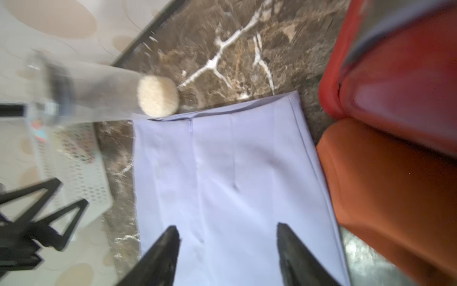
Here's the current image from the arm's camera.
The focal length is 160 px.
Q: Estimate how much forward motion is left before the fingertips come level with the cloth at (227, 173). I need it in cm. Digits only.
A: 13.1
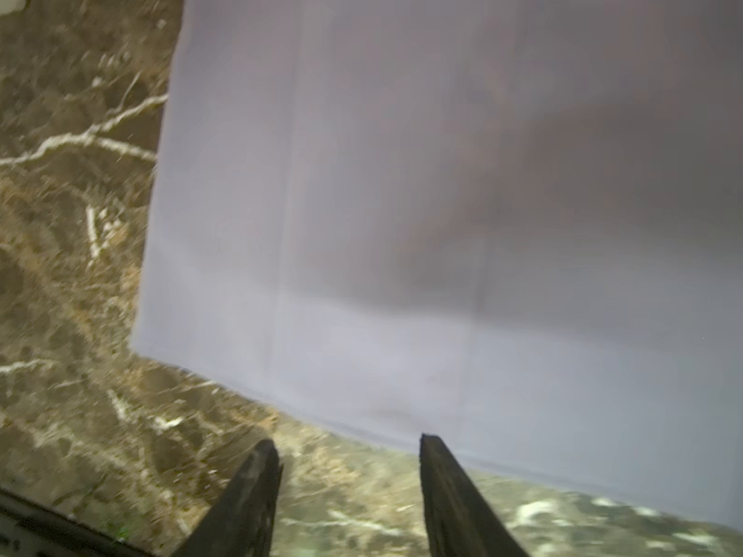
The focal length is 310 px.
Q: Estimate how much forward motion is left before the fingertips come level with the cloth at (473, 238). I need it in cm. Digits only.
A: 10.2
